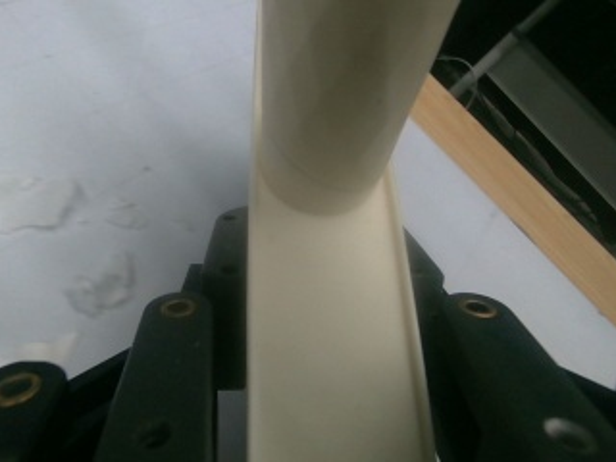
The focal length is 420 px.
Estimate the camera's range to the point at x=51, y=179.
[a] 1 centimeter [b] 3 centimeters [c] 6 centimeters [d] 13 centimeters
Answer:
d
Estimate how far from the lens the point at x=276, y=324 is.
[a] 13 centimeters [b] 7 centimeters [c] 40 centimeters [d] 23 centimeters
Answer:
b
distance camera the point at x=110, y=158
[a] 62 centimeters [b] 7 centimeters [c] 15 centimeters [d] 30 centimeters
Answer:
c
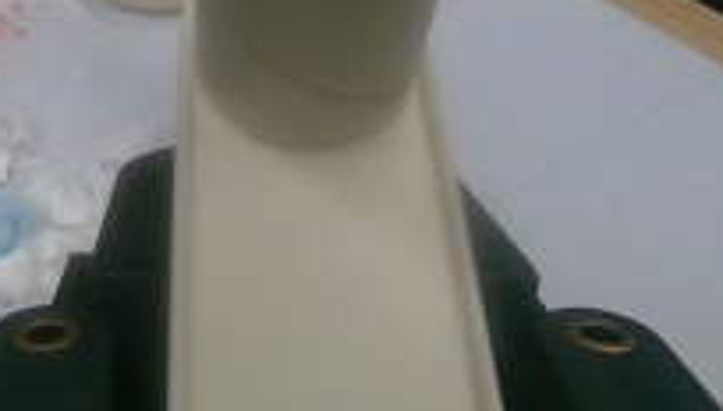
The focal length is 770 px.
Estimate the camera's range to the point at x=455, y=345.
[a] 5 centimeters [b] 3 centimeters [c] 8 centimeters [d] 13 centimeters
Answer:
c
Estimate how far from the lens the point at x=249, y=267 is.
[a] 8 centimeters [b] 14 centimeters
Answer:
a
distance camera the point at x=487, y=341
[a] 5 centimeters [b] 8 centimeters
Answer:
b
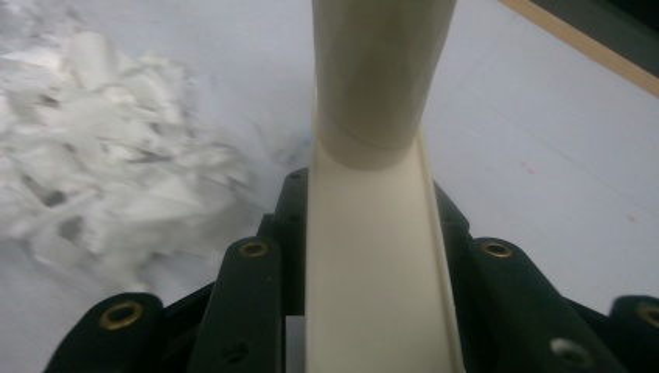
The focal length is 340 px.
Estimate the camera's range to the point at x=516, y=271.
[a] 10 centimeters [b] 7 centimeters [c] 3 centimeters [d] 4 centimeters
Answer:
b
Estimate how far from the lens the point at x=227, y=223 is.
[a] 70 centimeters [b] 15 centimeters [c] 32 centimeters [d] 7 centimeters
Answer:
b
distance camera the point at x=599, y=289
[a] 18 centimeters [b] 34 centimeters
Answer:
a
